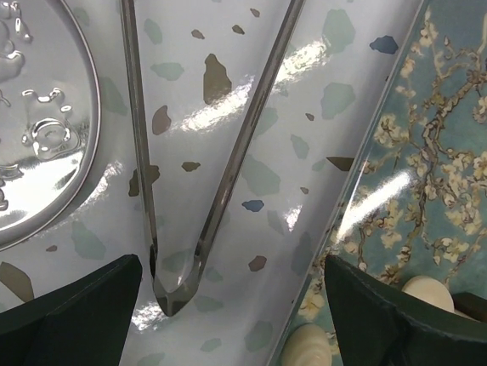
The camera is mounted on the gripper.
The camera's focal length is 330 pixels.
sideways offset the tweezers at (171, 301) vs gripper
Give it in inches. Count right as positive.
-1.3
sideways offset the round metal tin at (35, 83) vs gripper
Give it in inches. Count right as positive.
-3.4
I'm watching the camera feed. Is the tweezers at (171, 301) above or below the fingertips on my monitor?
below
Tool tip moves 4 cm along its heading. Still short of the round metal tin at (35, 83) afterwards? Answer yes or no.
yes
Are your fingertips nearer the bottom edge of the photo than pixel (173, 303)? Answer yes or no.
no
